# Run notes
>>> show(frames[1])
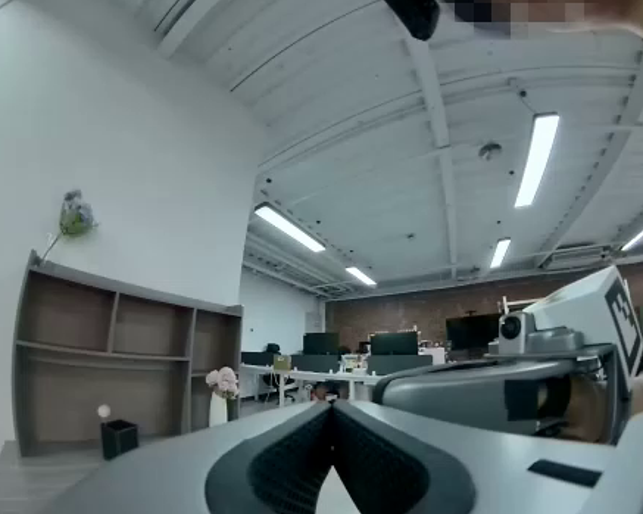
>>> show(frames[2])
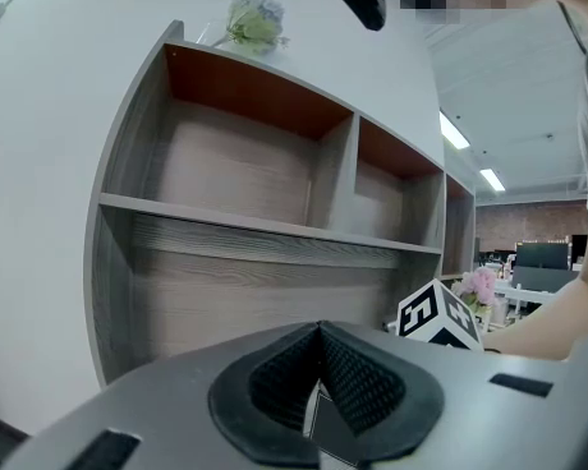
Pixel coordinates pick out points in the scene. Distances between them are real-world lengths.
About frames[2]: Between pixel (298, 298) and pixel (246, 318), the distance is 0.11 m.
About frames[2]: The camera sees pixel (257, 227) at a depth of 0.22 m.
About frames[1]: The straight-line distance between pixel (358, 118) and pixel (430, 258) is 3.33 m.
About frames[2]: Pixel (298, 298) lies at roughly 0.39 m from the camera.
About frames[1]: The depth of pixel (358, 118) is 1.77 m.
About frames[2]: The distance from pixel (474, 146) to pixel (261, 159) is 3.68 m.
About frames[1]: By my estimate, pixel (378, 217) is 3.17 m from the camera.
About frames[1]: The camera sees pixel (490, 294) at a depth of 4.12 m.
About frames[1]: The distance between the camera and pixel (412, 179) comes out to 2.43 m.
